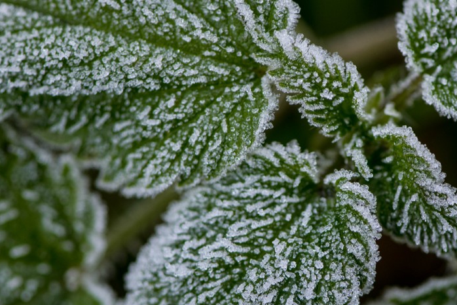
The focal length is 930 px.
range the plant stem at (137, 221) to the surface at (294, 63) = 1.5 inches
farther item, the plant stem at (137, 221) vs the surface at (126, 72) = the plant stem at (137, 221)
the surface at (264, 180) z-depth = 3.4 inches
the surface at (285, 302) depth value = 3.3 inches
spatial distance the surface at (264, 180) to the surface at (285, 302) = 0.5 inches
measured depth of the surface at (294, 63) = 3.3 inches
